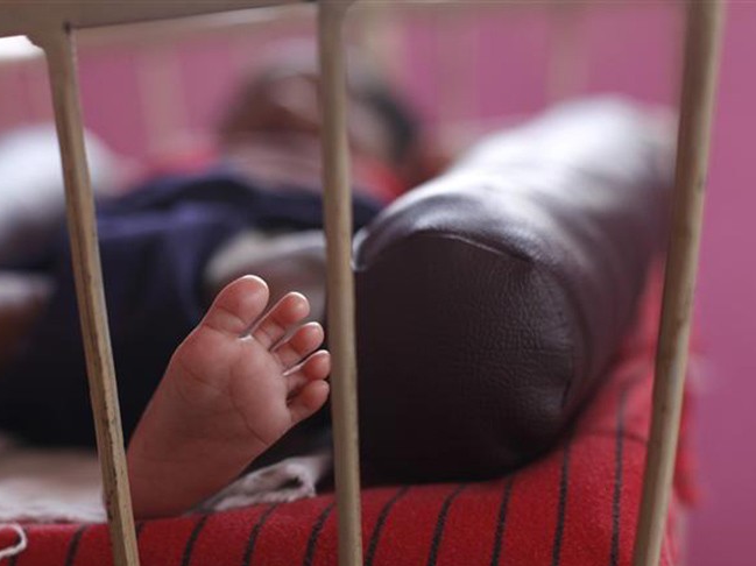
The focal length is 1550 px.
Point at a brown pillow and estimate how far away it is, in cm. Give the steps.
Pixel: (506, 291)
Opposite edges: (380, 476), (631, 106)
Span in the image = √((631 - 380)² + (476 - 106)²) = 447 px
Real span ≈ 22.0 cm
Depth = focal length · real span / span in the image = 1550 · 22.0 / 447 = 76.3 cm
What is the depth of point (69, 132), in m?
0.665
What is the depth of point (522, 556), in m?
0.718
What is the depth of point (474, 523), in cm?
73.3
